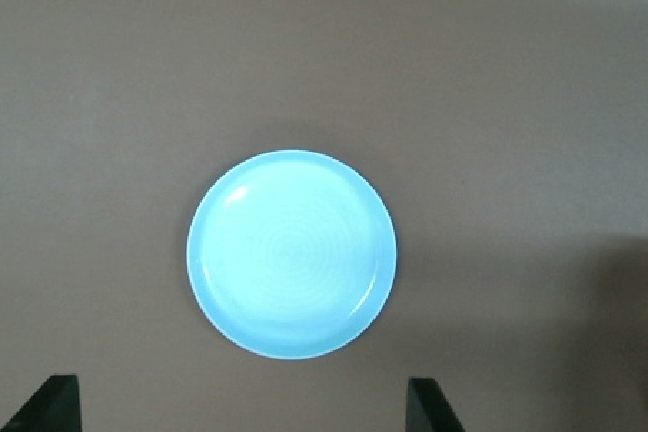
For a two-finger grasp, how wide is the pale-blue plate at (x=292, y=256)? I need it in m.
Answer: Around 0.187 m across.
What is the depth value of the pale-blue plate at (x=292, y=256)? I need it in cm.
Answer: About 50.5 cm.
